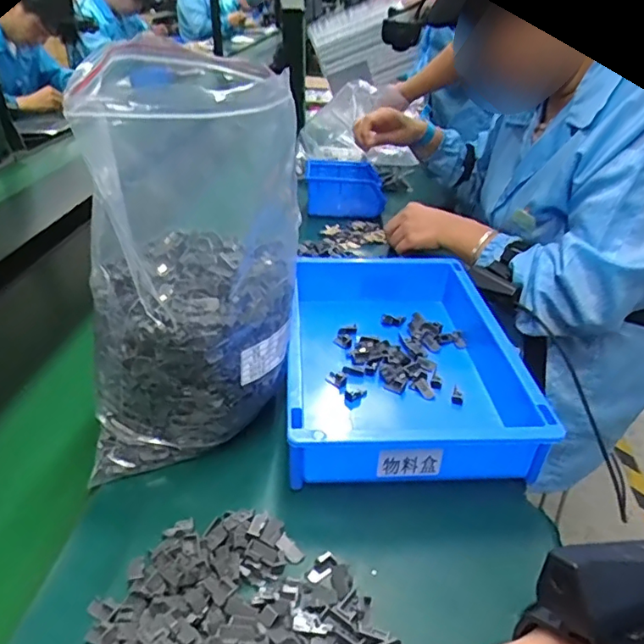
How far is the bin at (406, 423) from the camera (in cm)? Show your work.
Endpoints: (286, 430), (564, 430)
True size: about 27.9 cm
Size in pixels = 564 - 286 = 278 px
Focal length: about 550 px
Depth = focal length * true size / size in pixels = 550 * 27.9 / 278 = 55.2 cm
